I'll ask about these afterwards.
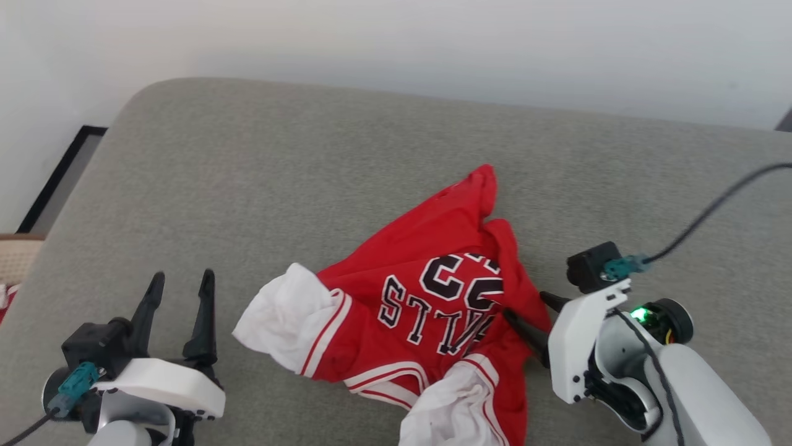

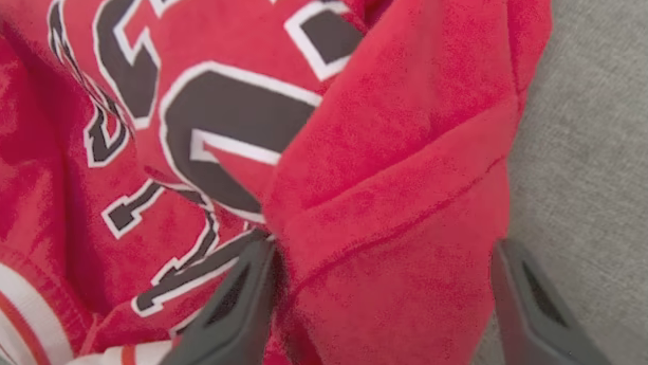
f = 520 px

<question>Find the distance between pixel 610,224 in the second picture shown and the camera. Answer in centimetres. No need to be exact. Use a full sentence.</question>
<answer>The distance from the camera to pixel 610,224 in the second picture shown comes out to 15 centimeters.</answer>
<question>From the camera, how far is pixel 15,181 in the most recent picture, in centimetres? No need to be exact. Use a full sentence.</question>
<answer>The depth of pixel 15,181 in the most recent picture is 19 centimeters.</answer>
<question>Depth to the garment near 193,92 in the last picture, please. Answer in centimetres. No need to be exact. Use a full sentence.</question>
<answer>The range from the camera to the garment near 193,92 in the last picture is 12 centimeters.</answer>
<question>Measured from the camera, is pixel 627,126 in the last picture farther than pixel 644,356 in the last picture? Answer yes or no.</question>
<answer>Yes</answer>
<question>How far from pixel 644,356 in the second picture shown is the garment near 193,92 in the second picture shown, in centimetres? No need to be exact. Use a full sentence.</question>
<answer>The estimated distance from pixel 644,356 in the second picture shown to the garment near 193,92 in the second picture shown is 13 centimeters.</answer>
